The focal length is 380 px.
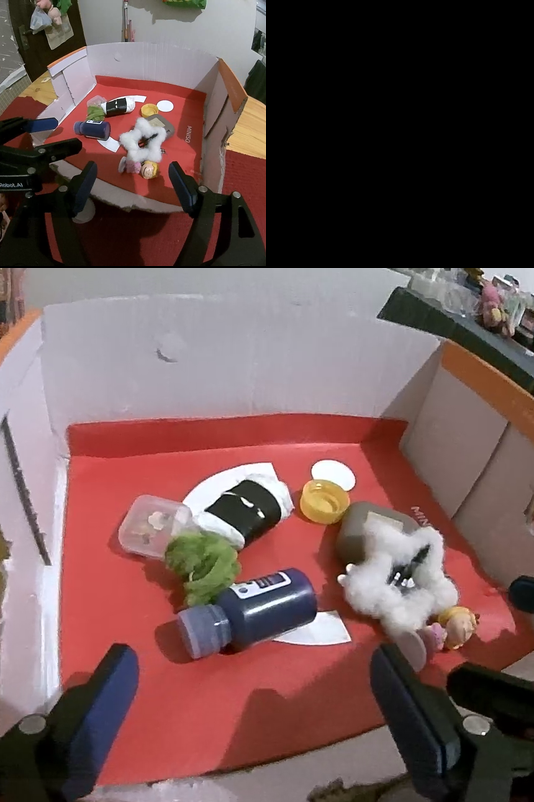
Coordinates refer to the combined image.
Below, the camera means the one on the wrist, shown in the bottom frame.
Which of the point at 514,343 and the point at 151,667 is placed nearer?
the point at 151,667

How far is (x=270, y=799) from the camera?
98 mm

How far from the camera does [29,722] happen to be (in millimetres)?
61

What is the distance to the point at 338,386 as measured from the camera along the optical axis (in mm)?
262

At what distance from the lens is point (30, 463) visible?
0.17m

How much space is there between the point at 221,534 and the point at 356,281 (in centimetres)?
148.0

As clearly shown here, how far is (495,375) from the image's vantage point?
0.679 feet

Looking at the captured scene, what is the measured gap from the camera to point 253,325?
0.22 meters

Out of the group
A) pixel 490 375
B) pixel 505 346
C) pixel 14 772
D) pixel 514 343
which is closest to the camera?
pixel 14 772

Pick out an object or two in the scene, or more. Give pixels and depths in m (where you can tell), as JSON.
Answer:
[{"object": "dark blue bottle", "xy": [253, 612], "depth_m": 0.154}, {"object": "yellow cap", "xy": [322, 500], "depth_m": 0.240}, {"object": "blonde doll", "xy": [455, 628], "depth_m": 0.171}, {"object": "grey case", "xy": [354, 526], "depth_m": 0.213}, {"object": "small clear container", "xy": [154, 526]}, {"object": "green fuzzy scrunchie", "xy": [203, 563], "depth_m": 0.171}]

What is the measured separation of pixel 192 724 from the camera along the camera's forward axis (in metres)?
0.14

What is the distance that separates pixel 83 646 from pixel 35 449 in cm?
10.7

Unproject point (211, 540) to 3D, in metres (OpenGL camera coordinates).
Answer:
(-0.026, -0.002, -0.180)

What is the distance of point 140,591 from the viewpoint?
0.18 m

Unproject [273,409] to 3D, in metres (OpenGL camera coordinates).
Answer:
(0.005, 0.090, -0.263)

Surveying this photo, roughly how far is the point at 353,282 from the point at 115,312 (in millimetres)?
1413

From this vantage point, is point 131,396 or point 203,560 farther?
point 131,396

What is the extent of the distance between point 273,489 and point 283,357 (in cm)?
9.5
